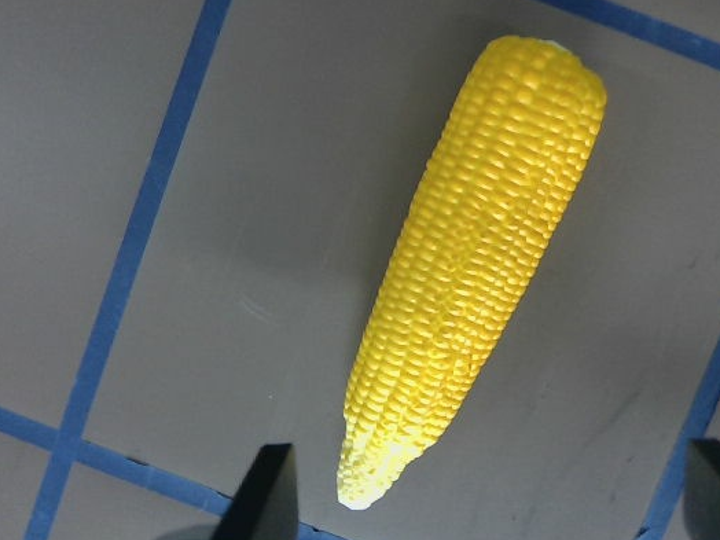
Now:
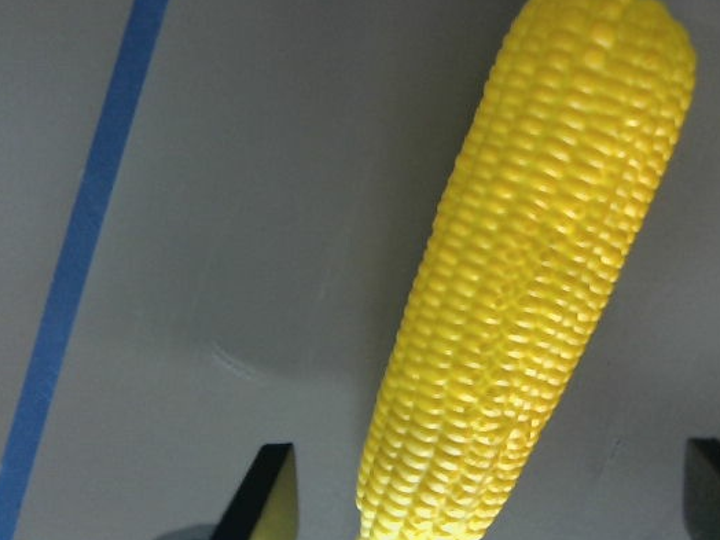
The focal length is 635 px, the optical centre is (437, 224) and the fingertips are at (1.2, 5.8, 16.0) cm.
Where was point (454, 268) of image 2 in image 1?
[420, 241]
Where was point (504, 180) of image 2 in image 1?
[458, 179]
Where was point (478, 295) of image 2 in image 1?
[435, 261]
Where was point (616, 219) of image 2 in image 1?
[537, 211]
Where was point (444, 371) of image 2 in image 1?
[409, 314]
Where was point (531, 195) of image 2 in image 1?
[475, 191]
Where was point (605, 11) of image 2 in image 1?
[534, 62]
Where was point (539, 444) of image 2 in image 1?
[480, 377]
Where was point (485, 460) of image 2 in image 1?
[436, 381]
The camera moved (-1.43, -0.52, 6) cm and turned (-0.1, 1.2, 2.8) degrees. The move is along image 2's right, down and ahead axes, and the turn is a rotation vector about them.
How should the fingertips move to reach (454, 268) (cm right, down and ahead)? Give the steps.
Match in image 1: (420, 241)
Lens distortion: small
With the camera's turn undone = (420, 241) rotated by (0.1, -1.2, -2.8) degrees = (408, 241)
Parallax in x = 408 − 454 = -46 px
Pixels from centre = 408 − 437 = -29 px
Depth = (focal length × move right − pixels from centre × move ahead) ÷ parallax = (635 × (-1.43) − (-29) × 6) ÷ (-46) = (-908.05 − (-174)) ÷ (-46) = -734.05 ÷ (-46) = 16.0 cm
Right of the camera = (x − centre x) × depth ÷ focal length = (454 − 437) × 16.0 ÷ 635 = 0.4 cm
Down from the camera = (y − centre y) × depth ÷ focal length = (268 − 224) × 16.0 ÷ 635 = 1.1 cm
From the fingertips = (right, down, depth) − fingertips = (0.4, 1.1, 16.0) − (1.2, 5.8, 16.0) = (-0.8, -4.7, 0.0) cm
Would the fingertips close on that exact spot? no
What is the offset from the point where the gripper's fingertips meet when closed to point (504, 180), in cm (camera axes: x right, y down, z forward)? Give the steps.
Match in image 1: (458, 179)
Lens distortion: small
With the camera's turn undone = (458, 179) rotated by (0.1, -1.2, -2.8) degrees = (442, 177)
Parallax in x = 442 − 504 = -62 px
Pixels from centre = 442 − 437 = 5 px
Depth = (focal length × move right − pixels from centre × move ahead) ÷ parallax = (635 × (-1.43) − 5 × 6) ÷ (-62) = (-908.05 − 30) ÷ (-62) = -938.05 ÷ (-62) = 15.1 cm
Right of the camera = (x − centre x) × depth ÷ focal length = (504 − 437) × 15.1 ÷ 635 = 1.6 cm
Down from the camera = (y − centre y) × depth ÷ focal length = (180 − 224) × 15.1 ÷ 635 = -1.0 cm
From the fingertips = (right, down, depth) − fingertips = (1.6, -1.0, 15.1) − (1.2, 5.8, 16.0) = (0.4, -6.8, -0.9) cm
Would the fingertips close on that exact spot? no
